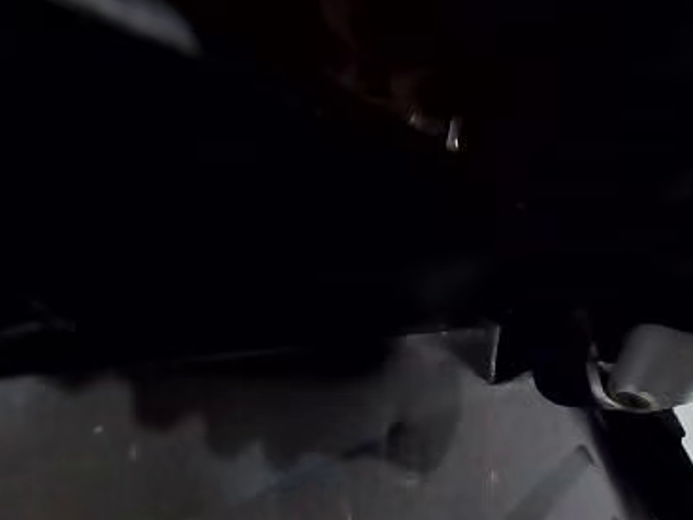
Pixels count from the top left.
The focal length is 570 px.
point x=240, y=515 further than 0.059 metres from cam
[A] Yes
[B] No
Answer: A
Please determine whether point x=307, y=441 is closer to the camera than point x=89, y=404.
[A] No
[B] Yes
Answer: A
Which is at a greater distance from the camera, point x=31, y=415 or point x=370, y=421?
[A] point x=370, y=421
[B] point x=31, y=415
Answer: A
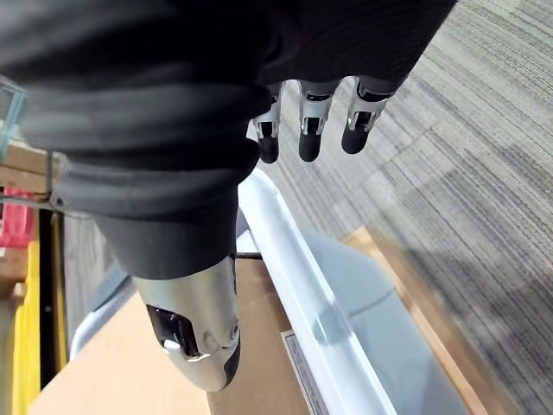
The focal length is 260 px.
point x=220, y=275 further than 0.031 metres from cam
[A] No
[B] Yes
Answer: B
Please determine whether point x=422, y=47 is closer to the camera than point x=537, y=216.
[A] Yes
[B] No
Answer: A
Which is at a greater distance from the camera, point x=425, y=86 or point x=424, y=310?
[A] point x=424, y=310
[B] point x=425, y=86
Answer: B
